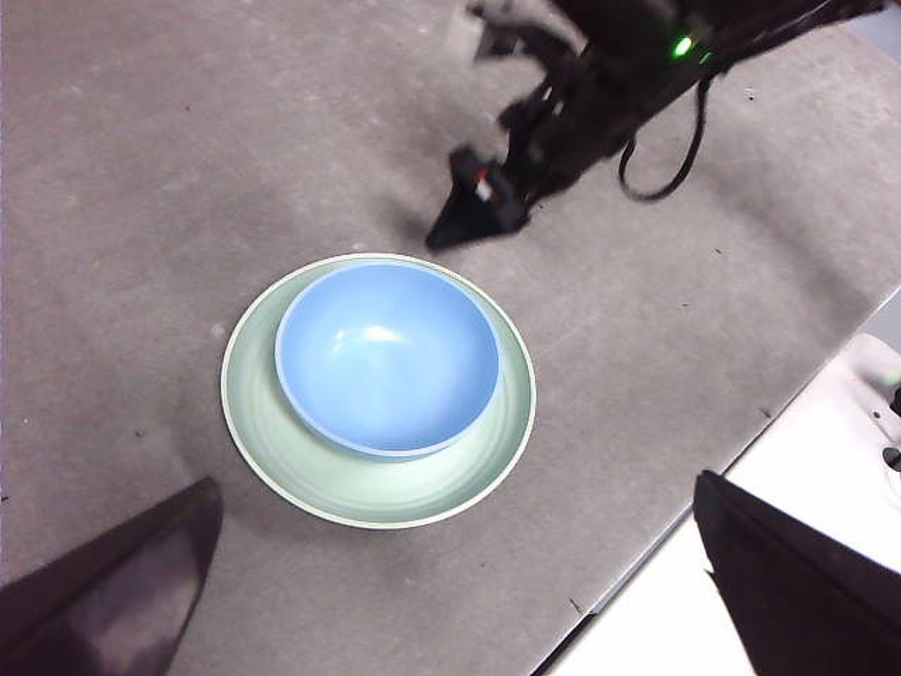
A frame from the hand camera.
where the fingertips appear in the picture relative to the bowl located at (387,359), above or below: below
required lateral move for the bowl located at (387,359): left
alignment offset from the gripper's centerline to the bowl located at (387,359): left by 5.1 cm, down by 9.5 cm
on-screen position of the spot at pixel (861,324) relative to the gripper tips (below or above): above
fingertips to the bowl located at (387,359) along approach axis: 29.8 cm
